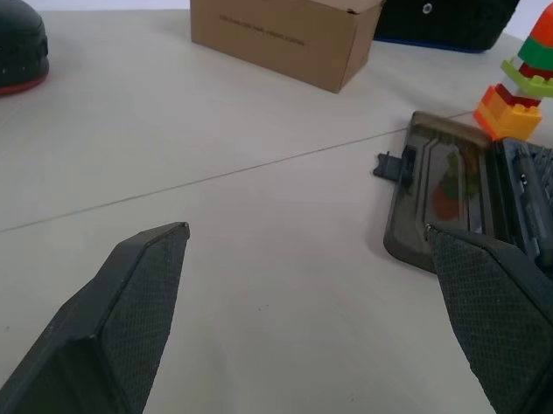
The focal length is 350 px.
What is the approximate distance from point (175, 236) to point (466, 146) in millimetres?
331

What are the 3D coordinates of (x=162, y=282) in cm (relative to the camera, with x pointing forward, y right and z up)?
(8.0, -2.7, -1.8)

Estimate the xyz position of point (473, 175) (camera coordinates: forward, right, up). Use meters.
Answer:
(0.301, 0.172, 0.028)

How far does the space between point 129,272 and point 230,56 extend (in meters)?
0.421

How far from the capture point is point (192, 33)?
44.1 cm

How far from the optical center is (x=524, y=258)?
7.2 cm

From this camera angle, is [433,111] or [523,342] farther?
[433,111]

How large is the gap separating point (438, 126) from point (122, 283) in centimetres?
36.3

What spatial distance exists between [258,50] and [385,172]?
22.9 cm

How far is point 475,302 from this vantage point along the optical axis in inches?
3.05

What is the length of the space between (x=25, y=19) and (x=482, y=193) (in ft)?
1.356

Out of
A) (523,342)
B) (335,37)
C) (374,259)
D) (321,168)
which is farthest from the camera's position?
(335,37)

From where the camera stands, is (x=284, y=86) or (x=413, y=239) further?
(x=284, y=86)

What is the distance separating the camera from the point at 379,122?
1.176ft

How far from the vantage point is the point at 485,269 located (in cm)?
7.4

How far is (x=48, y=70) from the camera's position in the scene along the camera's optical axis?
1.059ft

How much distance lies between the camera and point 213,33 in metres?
0.425

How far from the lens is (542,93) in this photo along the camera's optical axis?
0.323 metres

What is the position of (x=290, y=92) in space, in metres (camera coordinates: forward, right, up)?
(0.384, 0.015, 0.128)

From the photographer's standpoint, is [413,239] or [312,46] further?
[312,46]

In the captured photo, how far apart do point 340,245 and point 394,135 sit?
0.556 feet

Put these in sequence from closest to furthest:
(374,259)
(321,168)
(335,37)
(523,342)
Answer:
(523,342) < (374,259) < (321,168) < (335,37)

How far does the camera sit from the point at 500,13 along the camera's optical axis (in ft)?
1.780
